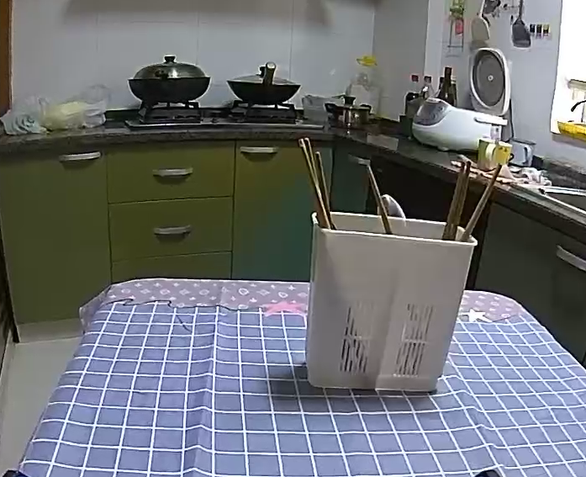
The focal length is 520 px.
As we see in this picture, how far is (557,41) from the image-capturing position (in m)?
1.59

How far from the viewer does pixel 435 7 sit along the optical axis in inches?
83.34

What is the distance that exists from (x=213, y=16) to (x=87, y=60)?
1.968 feet

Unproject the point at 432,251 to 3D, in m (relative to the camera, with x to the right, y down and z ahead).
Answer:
(0.120, 0.008, 0.435)

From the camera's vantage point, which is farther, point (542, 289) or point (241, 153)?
point (241, 153)

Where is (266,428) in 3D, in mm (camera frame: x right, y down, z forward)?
(-21, 160, 416)

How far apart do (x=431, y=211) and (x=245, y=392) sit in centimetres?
114.7

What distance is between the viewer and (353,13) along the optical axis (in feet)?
8.12

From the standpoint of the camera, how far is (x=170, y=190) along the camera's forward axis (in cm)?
185.0

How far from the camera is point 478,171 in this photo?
139.3 cm

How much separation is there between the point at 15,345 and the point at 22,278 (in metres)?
0.28

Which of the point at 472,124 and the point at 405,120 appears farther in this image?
the point at 405,120

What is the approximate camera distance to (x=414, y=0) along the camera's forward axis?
2208 mm

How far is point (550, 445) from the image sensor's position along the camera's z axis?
41.4cm

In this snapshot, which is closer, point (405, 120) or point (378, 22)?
point (405, 120)

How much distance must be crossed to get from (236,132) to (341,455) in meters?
1.61

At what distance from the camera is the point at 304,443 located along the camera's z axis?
402 mm
